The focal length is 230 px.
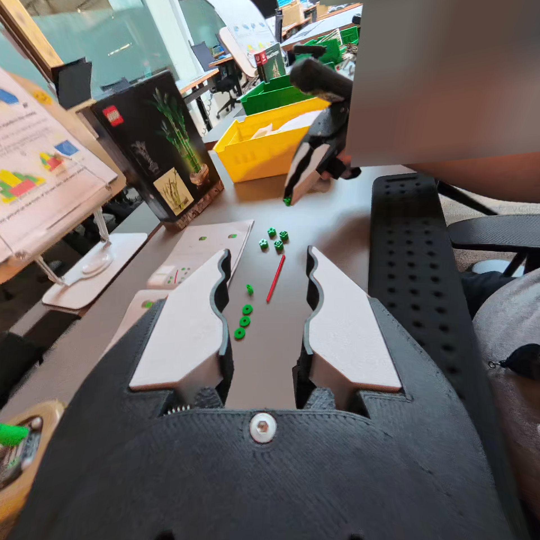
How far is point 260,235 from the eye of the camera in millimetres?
454

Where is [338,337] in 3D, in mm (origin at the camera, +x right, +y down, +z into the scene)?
(23, 23, 75)

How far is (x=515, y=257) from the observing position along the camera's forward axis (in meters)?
0.708

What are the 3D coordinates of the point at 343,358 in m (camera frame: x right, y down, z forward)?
(0.022, 0.027, 0.069)

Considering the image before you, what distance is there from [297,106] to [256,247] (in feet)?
1.539

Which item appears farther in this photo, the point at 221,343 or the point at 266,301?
the point at 266,301

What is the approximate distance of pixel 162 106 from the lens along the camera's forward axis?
457 millimetres

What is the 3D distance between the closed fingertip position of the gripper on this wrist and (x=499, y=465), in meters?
0.230

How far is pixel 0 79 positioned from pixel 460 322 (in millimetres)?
751

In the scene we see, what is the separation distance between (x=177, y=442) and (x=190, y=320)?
0.132 ft

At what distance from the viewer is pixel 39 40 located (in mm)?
2085

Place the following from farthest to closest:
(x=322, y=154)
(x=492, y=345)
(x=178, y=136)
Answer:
(x=178, y=136)
(x=322, y=154)
(x=492, y=345)

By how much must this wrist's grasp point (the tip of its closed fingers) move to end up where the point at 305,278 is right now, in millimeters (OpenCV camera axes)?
(56, 28, 200)

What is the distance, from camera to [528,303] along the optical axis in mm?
226

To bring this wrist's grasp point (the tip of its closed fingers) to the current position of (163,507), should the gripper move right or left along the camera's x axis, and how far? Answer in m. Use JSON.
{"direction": "left", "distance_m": 0.018}

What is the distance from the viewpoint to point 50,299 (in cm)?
49.4

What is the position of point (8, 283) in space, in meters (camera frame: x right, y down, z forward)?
(-2.486, 0.124, 2.152)

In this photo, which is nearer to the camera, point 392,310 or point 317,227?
point 392,310

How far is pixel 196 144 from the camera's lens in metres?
0.539

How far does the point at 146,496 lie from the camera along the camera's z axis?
4.1 centimetres

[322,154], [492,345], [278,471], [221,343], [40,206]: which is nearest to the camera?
[278,471]

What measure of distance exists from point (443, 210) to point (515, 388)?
57.00 inches

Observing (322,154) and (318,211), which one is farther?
(318,211)

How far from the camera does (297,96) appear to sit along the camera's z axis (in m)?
0.725

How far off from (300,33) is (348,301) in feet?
8.914

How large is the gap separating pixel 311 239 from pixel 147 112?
0.399 meters

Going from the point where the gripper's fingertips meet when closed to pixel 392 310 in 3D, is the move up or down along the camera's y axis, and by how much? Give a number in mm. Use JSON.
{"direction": "down", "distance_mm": 61}
